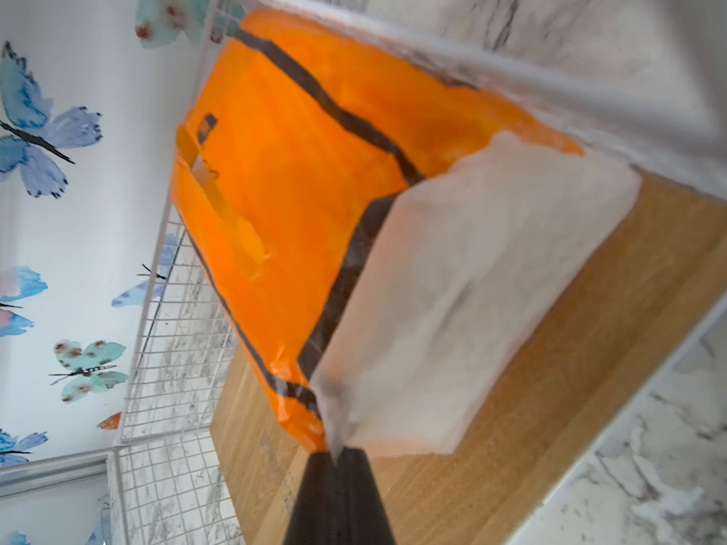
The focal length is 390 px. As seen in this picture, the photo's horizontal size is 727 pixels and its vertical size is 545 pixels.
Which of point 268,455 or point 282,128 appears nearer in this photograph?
point 282,128

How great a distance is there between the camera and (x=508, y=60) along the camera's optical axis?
0.154 m

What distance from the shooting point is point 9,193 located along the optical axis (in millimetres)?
341

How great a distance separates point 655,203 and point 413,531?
0.138m

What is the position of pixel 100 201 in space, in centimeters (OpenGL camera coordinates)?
(-28.6, 7.2, -38.8)

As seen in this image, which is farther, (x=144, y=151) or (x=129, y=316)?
(x=129, y=316)

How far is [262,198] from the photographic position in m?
0.119

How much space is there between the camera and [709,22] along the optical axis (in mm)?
113

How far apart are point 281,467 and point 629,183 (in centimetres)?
21.7

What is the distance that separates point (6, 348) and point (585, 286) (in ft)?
2.067

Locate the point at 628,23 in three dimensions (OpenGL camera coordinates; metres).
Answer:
(0.082, 0.073, -0.127)

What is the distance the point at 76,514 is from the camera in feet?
2.122

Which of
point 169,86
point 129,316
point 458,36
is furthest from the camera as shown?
point 129,316

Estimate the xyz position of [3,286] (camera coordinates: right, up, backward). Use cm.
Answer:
(-41.3, -1.5, -40.1)

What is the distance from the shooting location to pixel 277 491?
234 mm

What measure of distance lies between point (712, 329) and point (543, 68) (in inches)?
3.67

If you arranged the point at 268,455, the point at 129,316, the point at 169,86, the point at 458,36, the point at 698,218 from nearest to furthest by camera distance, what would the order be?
the point at 698,218, the point at 458,36, the point at 268,455, the point at 169,86, the point at 129,316

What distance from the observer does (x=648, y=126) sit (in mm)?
122

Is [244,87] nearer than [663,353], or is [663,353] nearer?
[663,353]

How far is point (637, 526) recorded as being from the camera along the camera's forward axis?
12.1 centimetres

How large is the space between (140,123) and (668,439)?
42.5 centimetres

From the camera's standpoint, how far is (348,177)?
0.104 metres

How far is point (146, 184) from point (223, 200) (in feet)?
1.103
